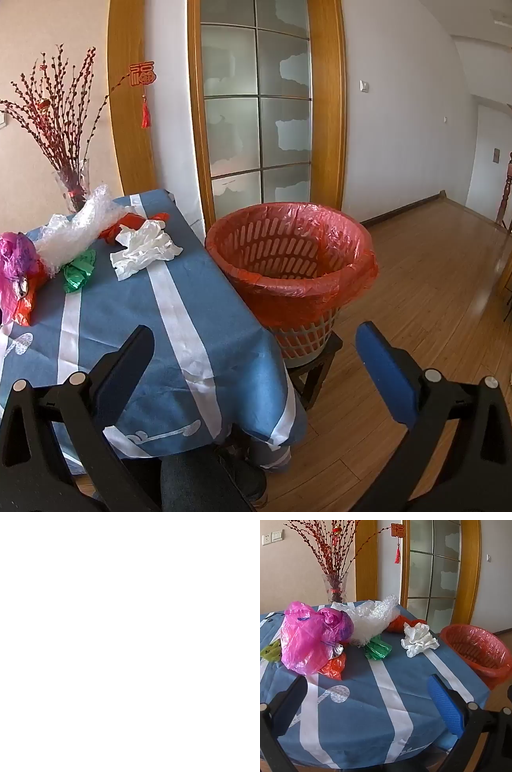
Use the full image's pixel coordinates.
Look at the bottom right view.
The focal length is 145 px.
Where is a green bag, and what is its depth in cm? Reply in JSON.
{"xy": [377, 649], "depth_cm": 29.9}
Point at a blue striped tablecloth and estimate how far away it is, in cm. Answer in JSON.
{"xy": [346, 718], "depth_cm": 18.0}
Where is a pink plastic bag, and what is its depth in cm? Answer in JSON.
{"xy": [306, 635], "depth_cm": 23.5}
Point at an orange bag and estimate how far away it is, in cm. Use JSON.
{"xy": [334, 665], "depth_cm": 25.3}
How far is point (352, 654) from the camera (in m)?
0.315
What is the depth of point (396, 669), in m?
0.273
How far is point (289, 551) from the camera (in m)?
0.745
